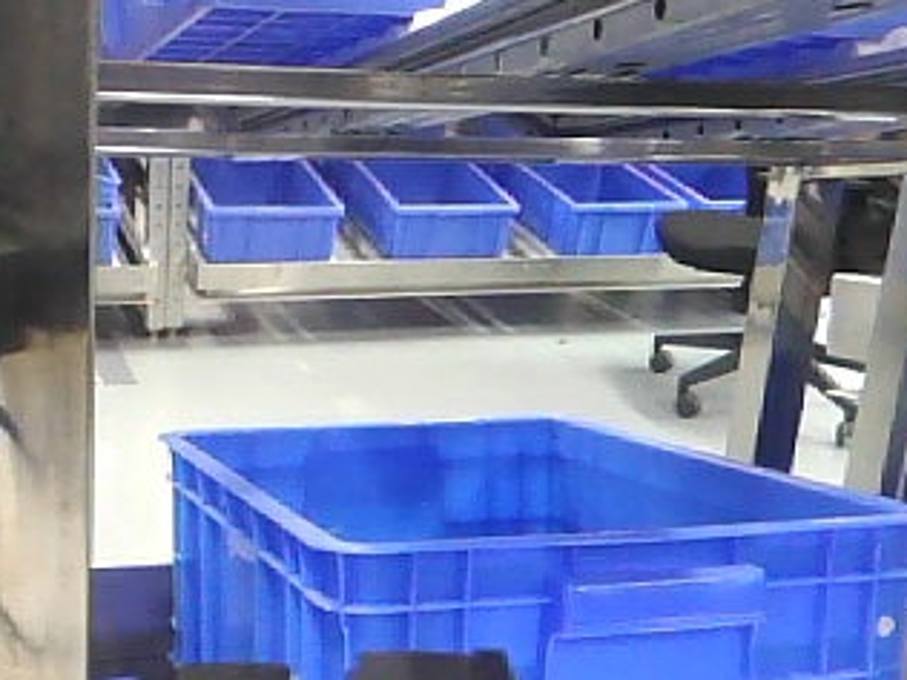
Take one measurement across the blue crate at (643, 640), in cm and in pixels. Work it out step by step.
Actual size ~ 45.3 cm
Opposite edges: (173, 609), (903, 658)
Apparent size = sqrt((903 - 173)**2 + (658 - 609)**2) = 732 px
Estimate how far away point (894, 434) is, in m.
1.14
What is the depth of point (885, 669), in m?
0.72
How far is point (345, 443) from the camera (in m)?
1.05
